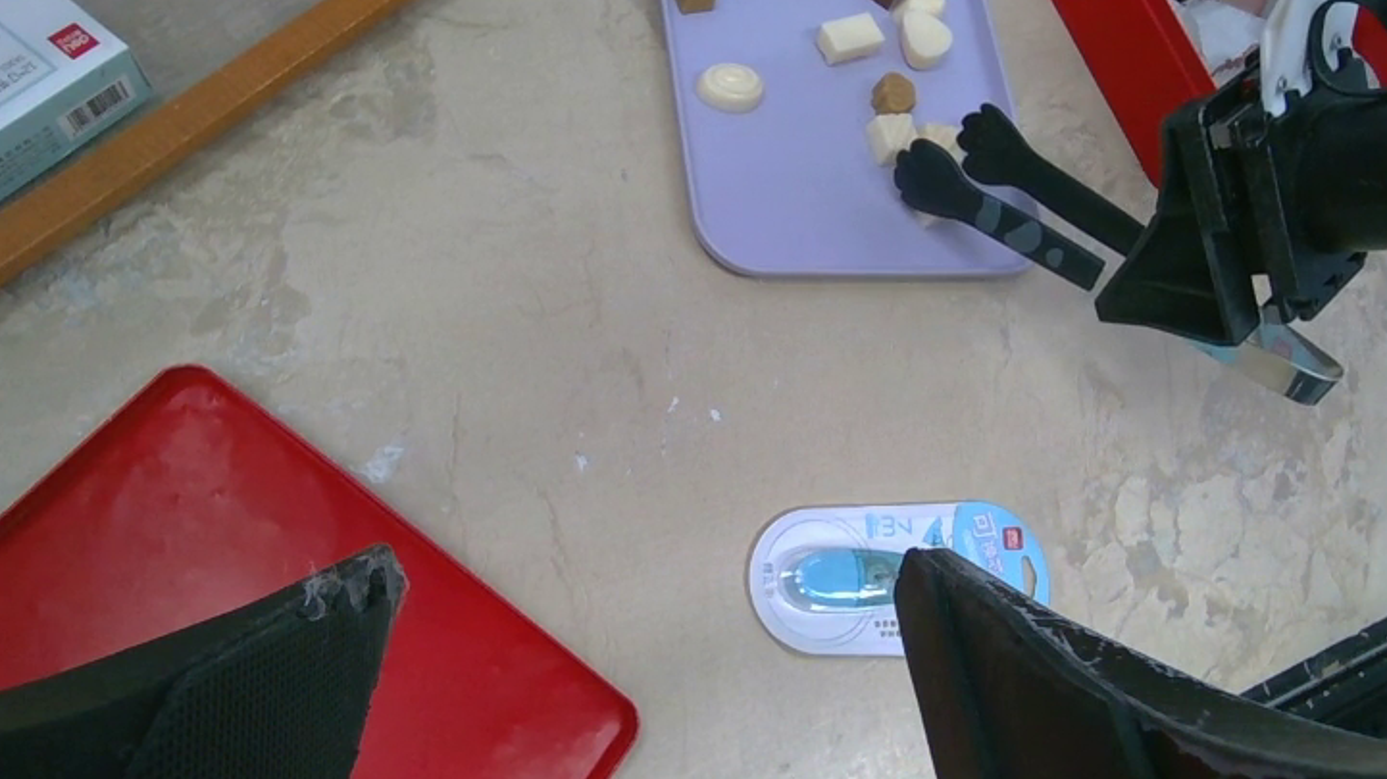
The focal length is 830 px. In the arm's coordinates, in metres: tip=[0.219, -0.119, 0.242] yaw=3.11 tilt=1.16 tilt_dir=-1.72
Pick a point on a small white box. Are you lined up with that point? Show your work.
Small white box: at (8, 75)
Where the gripper would land, going straight down: (546, 642)
Gap right in the picture ~ -0.221 m
Gap up in the picture ~ 0.200 m
Picture right, in the arm's axes = (cos(yaw), sin(yaw)) = (cos(3.11), sin(3.11)) = (-1.000, 0.032)
Picture up, in the arm's axes = (-sin(yaw), cos(yaw)) = (-0.032, -1.000)
Move = gap right * picture right + gap up * picture up = -0.221 * (-1.000, 0.032) + 0.200 * (-0.032, -1.000) = (0.215, -0.207) m
Target = tip + move = (0.219, -0.119) + (0.215, -0.207) = (0.434, -0.326) m
Distance to move = sqrt(0.215**2 + (-0.207)**2) = 0.298 m
Lined up (within 0.02 m)? 0.298 >= 0.02, so no
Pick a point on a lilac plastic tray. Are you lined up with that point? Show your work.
Lilac plastic tray: at (801, 214)
Where the gripper would land, going straight down: (546, 642)
Gap right in the picture ~ 0.123 m
Gap up in the picture ~ 0.232 m
Picture right, in the arm's axes = (cos(yaw), sin(yaw)) = (cos(3.11), sin(3.11)) = (-1.000, 0.032)
Picture up, in the arm's axes = (-sin(yaw), cos(yaw)) = (-0.032, -1.000)
Move = gap right * picture right + gap up * picture up = 0.123 * (-1.000, 0.032) + 0.232 * (-0.032, -1.000) = (-0.130, -0.228) m
Target = tip + move = (0.219, -0.119) + (-0.130, -0.228) = (0.089, -0.347) m
Distance to move = sqrt((-0.130)**2 + (-0.228)**2) = 0.262 m
Lined up (within 0.02 m)? 0.262 >= 0.02, so no
